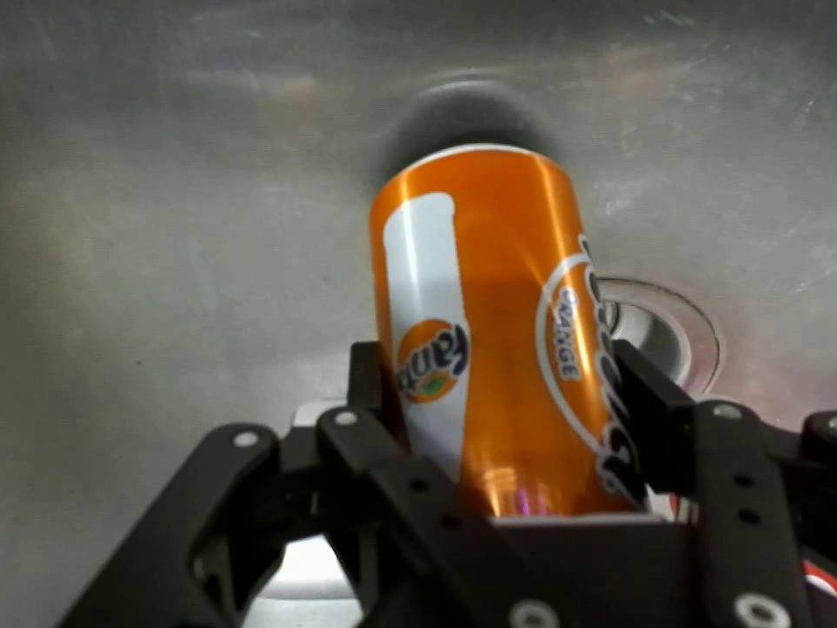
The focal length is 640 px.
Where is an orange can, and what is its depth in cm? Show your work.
Pixel: (508, 262)
Edges: (386, 362), (599, 317)
Size in the image = √((599 − 386)² + (362 − 317)²) = 218 px
Real size ≈ 5.0 cm
Distance = focal length × real size ÷ size in the image = 640 × 5.0 ÷ 218 = 14.7 cm
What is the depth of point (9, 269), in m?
0.165
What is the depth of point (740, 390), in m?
0.256
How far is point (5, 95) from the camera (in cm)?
15.0
